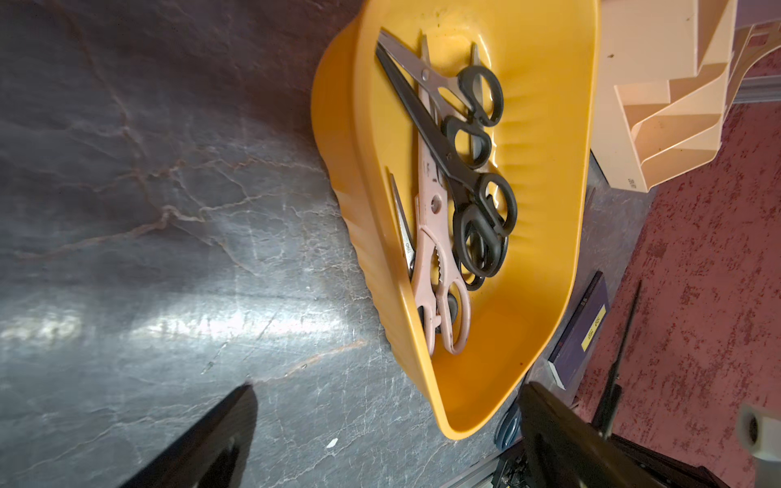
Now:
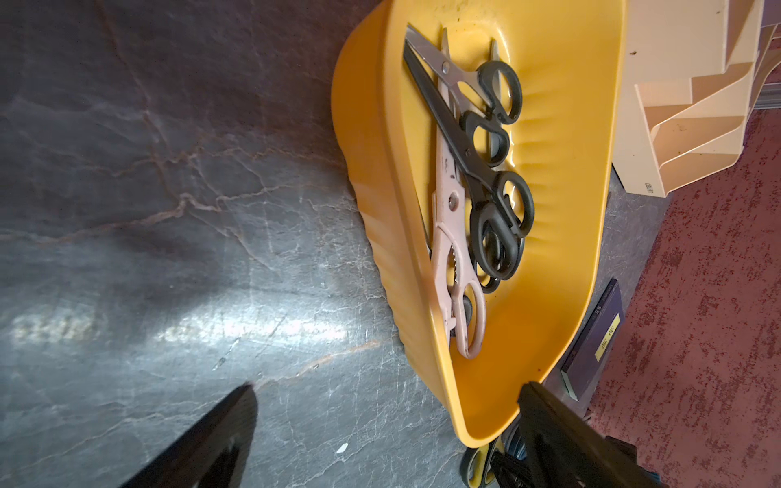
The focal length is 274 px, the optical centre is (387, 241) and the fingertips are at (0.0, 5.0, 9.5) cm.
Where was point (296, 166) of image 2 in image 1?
[278, 174]
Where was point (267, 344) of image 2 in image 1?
[254, 347]
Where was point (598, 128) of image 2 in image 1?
[575, 131]
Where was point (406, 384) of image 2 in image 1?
[394, 380]
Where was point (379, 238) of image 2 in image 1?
[361, 243]
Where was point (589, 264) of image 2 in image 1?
[569, 260]
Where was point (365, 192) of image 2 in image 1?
[346, 199]
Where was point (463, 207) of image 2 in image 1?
[446, 209]
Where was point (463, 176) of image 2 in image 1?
[445, 179]
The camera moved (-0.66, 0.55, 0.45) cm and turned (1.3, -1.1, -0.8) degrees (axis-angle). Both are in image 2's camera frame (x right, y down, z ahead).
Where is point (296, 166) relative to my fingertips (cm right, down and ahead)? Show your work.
Match in image 1: (278, 174)
Lens distortion: small
Corrected for the turn = (278, 174) rotated by (-1.3, 1.1, 0.8) degrees = (285, 180)
Shift in y = 180 - 166 = 14 px
Pixels from centre = 180 - 241 = -61 px
Depth = (focal length * move down - pixels from centre * move ahead) / shift = (274 * 0.55 - (-61) * 0.45) / 14 = (150.7 - (-27.45)) / 14 = 178.15 / 14 = 12.7 cm
Right of the camera ~ -4.2 cm
Down from the camera ~ -3.3 cm
From the fingertips = (right, down, depth) - fingertips = (-4.2, -3.3, 12.7) - (0.0, 5.0, 9.5) = (-4.2, -8.3, 3.2) cm
Is that point where the fingertips would close? no
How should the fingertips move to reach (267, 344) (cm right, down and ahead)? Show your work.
Match in image 1: (254, 347)
Lens distortion: small
Corrected for the turn = (254, 347) rotated by (-1.3, 1.1, 0.8) degrees = (258, 351)
Shift in x = 258 - 267 = -9 px, too small to triangulate
Estimated depth ~ 14.2 cm
Right of the camera ~ -6.3 cm
Down from the camera ~ 5.0 cm
From the fingertips = (right, down, depth) - fingertips = (-6.3, 5.0, 14.2) - (0.0, 5.0, 9.5) = (-6.3, 0.0, 4.7) cm
Is that point where the fingertips would close? no
